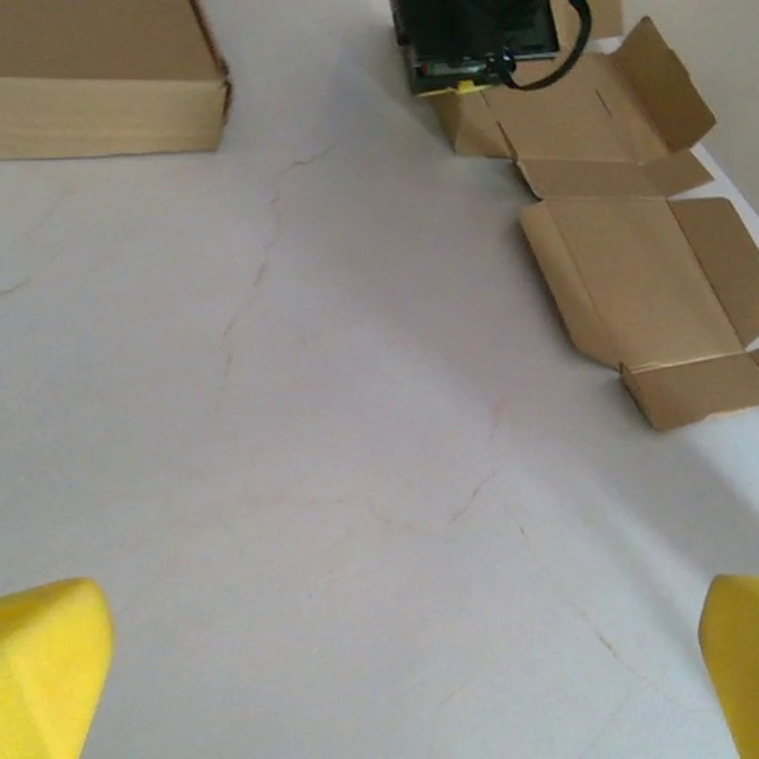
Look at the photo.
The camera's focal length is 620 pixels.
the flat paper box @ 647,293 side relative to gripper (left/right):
Right
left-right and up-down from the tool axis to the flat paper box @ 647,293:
Right 19.3 cm, down 7.7 cm
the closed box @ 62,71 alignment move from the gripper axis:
Left 17.6 cm, up 7.7 cm
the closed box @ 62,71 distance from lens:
32.0 cm
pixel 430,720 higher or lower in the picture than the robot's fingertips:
Lower
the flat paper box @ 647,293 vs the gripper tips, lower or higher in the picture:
Higher
